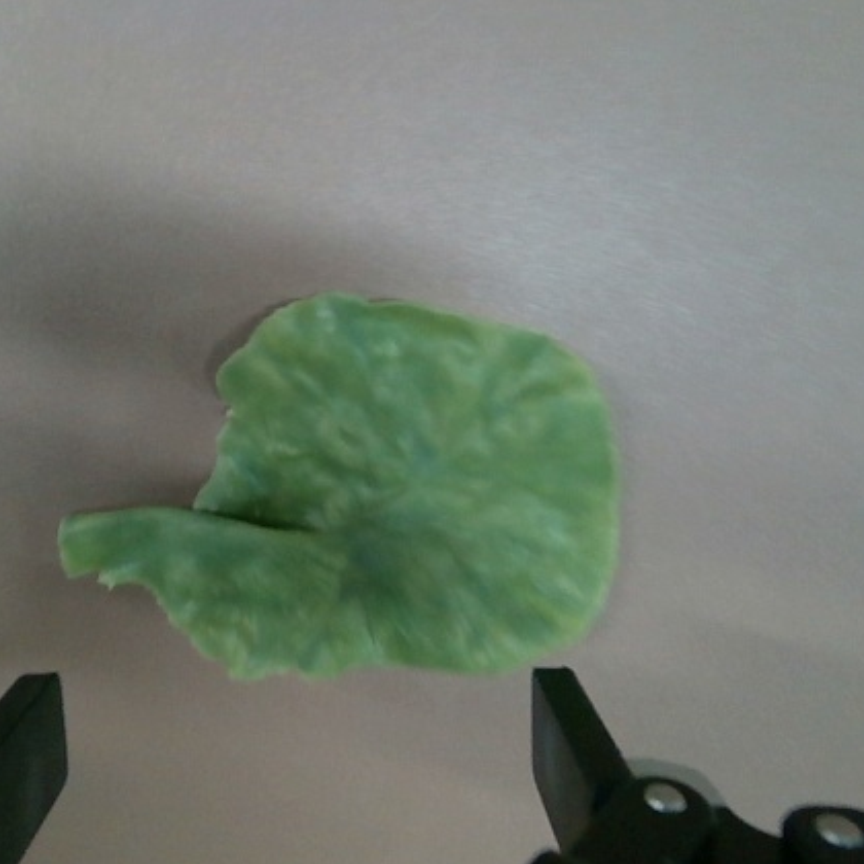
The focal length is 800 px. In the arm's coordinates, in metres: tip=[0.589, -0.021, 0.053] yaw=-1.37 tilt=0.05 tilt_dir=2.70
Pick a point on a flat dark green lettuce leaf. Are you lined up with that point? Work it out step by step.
Flat dark green lettuce leaf: pixel (379, 496)
Spot straight below the gripper: (315, 586)
Offset right in the picture ≈ 0.017 m
Offset up in the picture ≈ 0.023 m
Picture right, in the arm's axes = (cos(yaw), sin(yaw)) = (cos(-1.37), sin(-1.37)) = (0.199, -0.980)
Picture up, in the arm's axes = (-sin(yaw), cos(yaw)) = (0.980, 0.199)
Move = offset right · picture right + offset up · picture up = 0.017 · (0.199, -0.980) + 0.023 · (0.980, 0.199) = (0.026, -0.012) m
Goal = tip + move = (0.589, -0.021) + (0.026, -0.012) = (0.615, -0.033) m
Distance to move = √(0.026² + (-0.012)²) = 0.029 m
Lined up (within 0.02 m)? 0.029 ≥ 0.02, so no
